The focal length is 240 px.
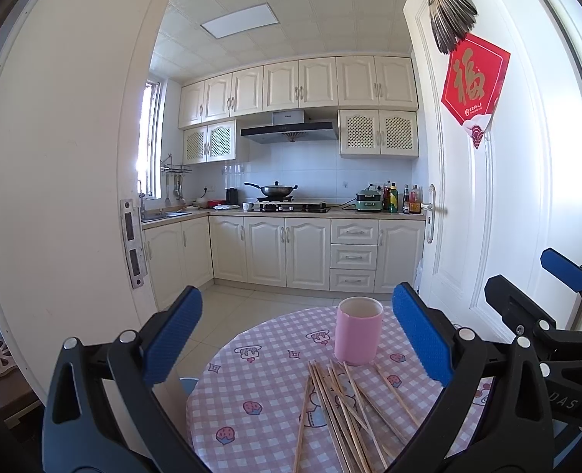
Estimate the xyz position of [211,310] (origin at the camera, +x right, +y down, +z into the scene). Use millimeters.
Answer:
(-672, 631, 1863)

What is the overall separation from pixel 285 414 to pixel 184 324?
285 mm

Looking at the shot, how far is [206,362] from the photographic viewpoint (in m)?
1.23

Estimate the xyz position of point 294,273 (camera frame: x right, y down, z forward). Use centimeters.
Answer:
(2.9, 33.3, 214.8)

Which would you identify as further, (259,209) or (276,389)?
(259,209)

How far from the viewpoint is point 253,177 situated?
8.576 ft

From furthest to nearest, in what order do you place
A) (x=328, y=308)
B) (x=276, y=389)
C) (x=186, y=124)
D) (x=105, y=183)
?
1. (x=186, y=124)
2. (x=328, y=308)
3. (x=276, y=389)
4. (x=105, y=183)

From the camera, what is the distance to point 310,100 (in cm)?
191.6

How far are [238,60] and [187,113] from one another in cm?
86.8

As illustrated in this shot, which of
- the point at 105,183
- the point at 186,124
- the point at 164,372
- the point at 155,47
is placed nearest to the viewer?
the point at 164,372

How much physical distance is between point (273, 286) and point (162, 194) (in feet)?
5.03

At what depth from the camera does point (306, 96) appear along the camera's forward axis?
1918 millimetres

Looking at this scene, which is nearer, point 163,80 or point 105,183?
point 105,183

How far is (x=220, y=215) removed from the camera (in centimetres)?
222.3

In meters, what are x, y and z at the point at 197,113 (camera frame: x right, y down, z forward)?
(-1.062, -1.354, 2.252)

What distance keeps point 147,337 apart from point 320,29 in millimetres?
2137

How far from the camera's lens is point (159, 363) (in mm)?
70

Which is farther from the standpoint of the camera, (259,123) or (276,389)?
(259,123)

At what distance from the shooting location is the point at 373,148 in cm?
196.7

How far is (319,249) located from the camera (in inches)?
80.03

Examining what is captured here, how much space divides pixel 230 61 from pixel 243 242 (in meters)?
1.85

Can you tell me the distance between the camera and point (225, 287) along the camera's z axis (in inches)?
91.68

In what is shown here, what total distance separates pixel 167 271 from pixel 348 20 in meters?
2.44
